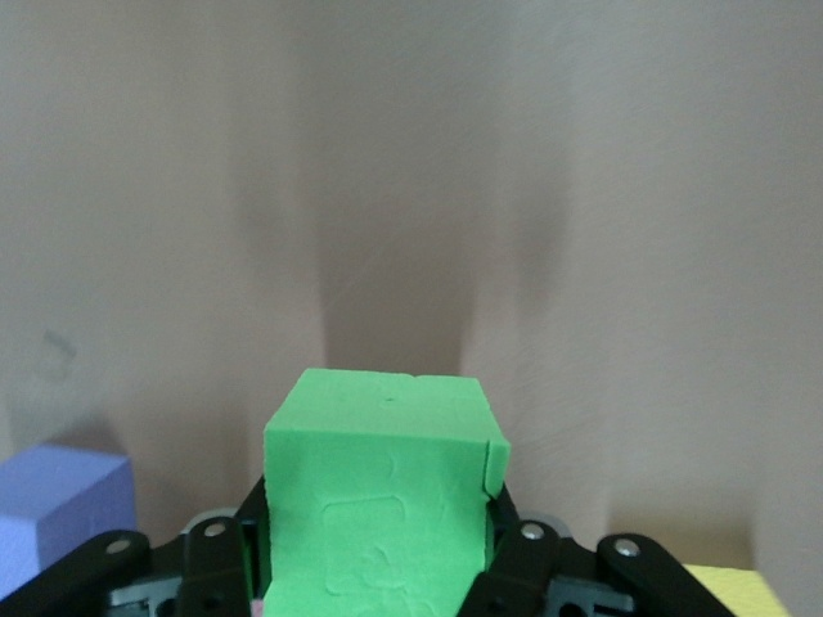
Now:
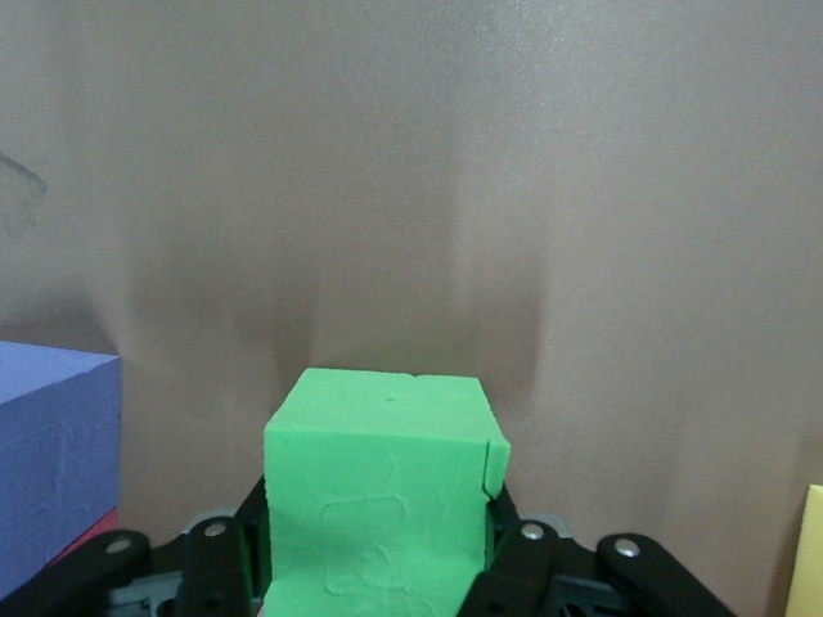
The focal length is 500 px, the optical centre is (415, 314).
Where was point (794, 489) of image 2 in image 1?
hidden
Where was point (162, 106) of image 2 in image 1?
[137, 299]
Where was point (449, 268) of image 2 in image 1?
hidden
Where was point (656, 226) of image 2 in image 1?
[478, 369]
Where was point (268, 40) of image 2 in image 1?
[197, 254]
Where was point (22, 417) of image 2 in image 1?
[61, 518]
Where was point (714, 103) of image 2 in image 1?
[511, 280]
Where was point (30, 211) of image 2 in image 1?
[66, 367]
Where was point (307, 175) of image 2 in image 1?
[233, 340]
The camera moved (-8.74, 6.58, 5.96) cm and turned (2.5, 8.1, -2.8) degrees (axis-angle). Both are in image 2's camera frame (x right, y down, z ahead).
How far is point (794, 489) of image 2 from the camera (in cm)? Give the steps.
Match in image 1: hidden, so can't triangulate
Estimated depth ≈ 18.3 cm
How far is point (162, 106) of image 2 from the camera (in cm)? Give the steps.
Match in image 1: (137, 299)
Lens distortion: small
Corrected for the turn = (137, 299) rotated by (-2.5, -8.1, 2.8) degrees = (37, 304)
Shift in y = 304 - 106 = 198 px
Pixels from centre = 304 - 314 = -10 px
Depth = (focal length · move down - pixels from centre · move ahead) / shift = (500 · 6.58 - (-10) · 5.96) / 198 = (3290 - (-59.6)) / 198 = 3349.6 / 198 = 16.9 cm
